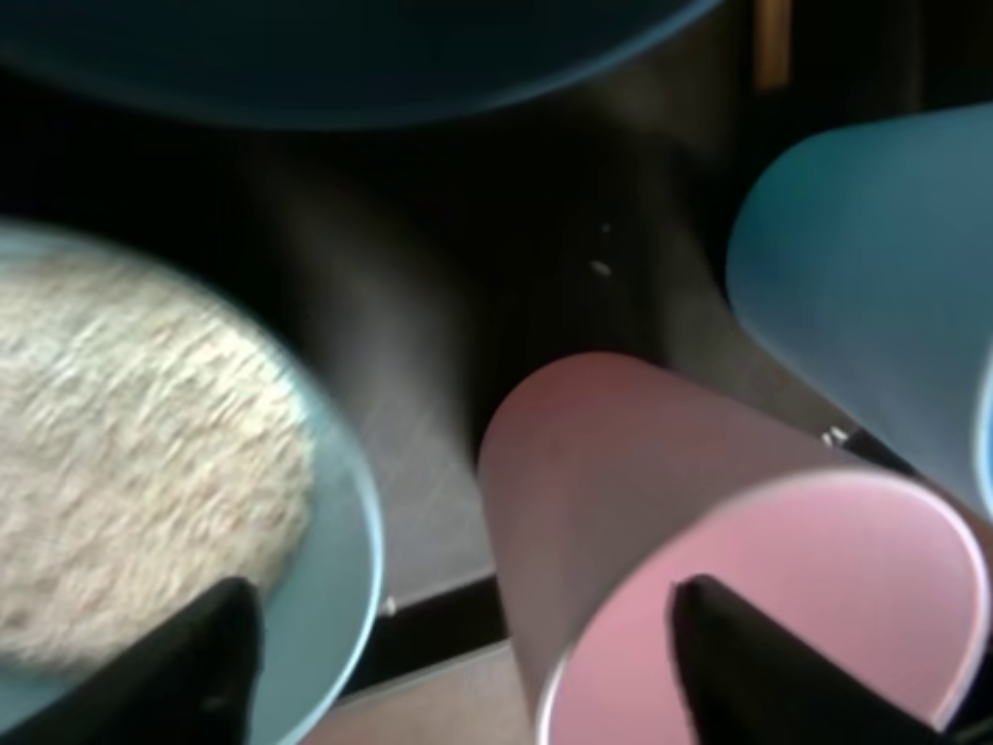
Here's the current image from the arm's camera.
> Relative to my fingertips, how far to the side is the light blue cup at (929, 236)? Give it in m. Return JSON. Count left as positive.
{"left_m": -0.07}
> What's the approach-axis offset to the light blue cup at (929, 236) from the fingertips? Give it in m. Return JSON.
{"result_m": 0.03}
